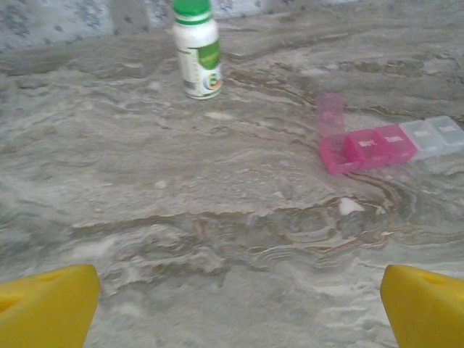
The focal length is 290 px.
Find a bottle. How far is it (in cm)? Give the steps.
Location: (197, 48)
Edge pixels: (177, 50), (219, 47)
Apparent size = sqrt((219 - 177)^2 + (50 - 47)^2) = 42 px
Physical size: about 4.7 cm
Depth = focal length * physical size / apparent size = 290 * 4.7 / 42 = 32.5 cm
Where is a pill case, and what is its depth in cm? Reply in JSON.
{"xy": [378, 145], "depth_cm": 27.4}
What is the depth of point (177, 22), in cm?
29.7
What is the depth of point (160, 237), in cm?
24.5
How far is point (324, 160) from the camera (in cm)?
28.6
